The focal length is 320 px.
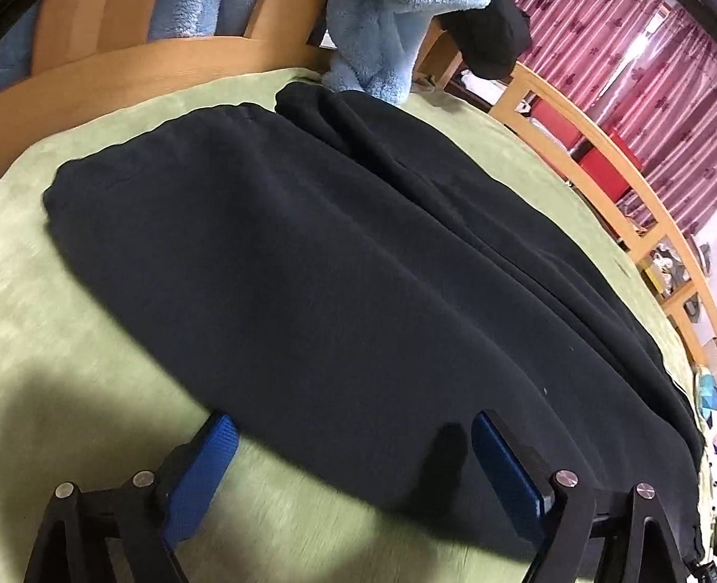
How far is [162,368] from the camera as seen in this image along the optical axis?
0.312ft

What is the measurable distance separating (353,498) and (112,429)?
3.50 inches

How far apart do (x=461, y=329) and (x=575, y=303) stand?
0.16 metres

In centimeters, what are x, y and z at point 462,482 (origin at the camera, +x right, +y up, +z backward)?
(4.3, -7.6, -10.6)

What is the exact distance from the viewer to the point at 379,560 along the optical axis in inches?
3.29

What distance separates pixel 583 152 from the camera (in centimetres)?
154.6

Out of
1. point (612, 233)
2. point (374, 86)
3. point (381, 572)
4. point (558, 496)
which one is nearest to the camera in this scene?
point (558, 496)

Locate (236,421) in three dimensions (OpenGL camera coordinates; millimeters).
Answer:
(-42, -43, -96)

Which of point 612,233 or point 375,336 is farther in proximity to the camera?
point 612,233

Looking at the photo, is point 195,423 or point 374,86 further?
point 374,86

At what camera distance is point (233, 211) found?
13.2cm

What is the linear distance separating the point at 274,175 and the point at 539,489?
0.573 ft

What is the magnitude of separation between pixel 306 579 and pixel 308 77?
1.605ft

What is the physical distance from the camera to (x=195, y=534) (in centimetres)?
6.7

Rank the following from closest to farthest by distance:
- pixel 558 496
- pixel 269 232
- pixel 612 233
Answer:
pixel 558 496
pixel 269 232
pixel 612 233

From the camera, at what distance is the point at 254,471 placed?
9.0 cm

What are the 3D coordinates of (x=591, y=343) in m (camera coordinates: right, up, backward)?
(0.196, -0.037, -0.211)

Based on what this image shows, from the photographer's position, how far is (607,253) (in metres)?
0.63

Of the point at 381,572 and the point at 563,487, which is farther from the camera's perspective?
the point at 381,572

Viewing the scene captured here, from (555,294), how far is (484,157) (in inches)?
15.41

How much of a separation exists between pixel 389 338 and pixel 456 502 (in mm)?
73

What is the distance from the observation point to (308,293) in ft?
0.40

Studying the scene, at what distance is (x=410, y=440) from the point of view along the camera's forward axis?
109 millimetres
